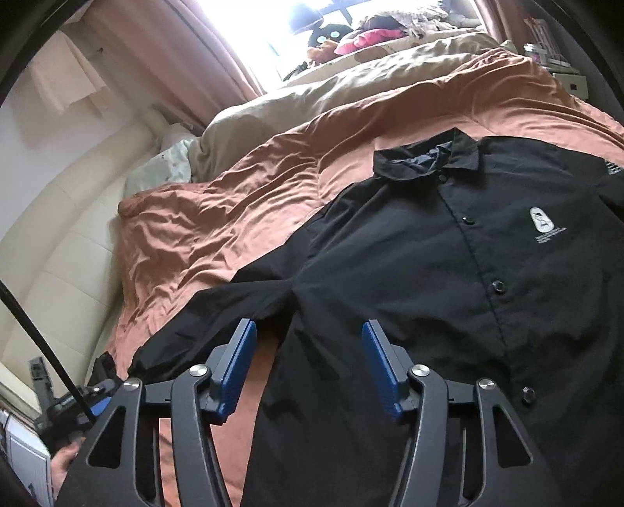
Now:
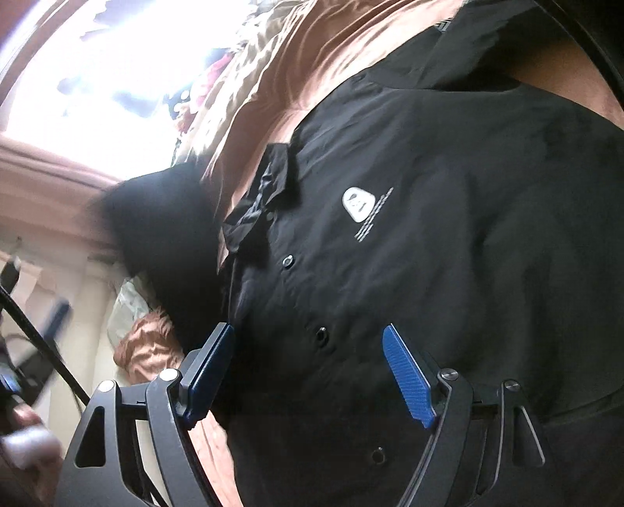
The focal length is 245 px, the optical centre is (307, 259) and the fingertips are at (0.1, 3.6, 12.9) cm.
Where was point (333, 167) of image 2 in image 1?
[518, 185]
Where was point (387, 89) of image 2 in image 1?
[569, 172]
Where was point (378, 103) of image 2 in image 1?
[562, 174]
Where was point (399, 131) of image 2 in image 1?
[574, 201]
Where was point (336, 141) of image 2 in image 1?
[524, 171]
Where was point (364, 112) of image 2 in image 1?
[550, 171]
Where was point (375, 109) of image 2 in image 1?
[559, 176]
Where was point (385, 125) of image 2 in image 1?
[564, 190]
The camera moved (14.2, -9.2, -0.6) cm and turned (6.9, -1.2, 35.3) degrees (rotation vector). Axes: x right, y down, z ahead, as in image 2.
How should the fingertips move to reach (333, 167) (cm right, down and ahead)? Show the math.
Match in image 1: (518, 185)
Lens distortion: too large to triangulate
Estimated depth ≈ 23.1 cm
Right of the camera ≈ 2.6 cm
Down from the camera ≈ -9.2 cm
Offset = (right, down, depth) - fingertips = (2.6, -9.2, 23.1) - (0.1, 3.6, 12.9) = (2.5, -12.8, 10.2) cm
Between the fingers? no
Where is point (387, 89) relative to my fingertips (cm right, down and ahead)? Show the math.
Match in image 1: (569, 172)
Lens distortion: too large to triangulate
Estimated depth ≈ 19.8 cm
Right of the camera ≈ 8.3 cm
Down from the camera ≈ -17.6 cm
Offset = (right, down, depth) - fingertips = (8.3, -17.6, 19.8) - (0.1, 3.6, 12.9) = (8.2, -21.2, 6.9) cm
Between the fingers? no
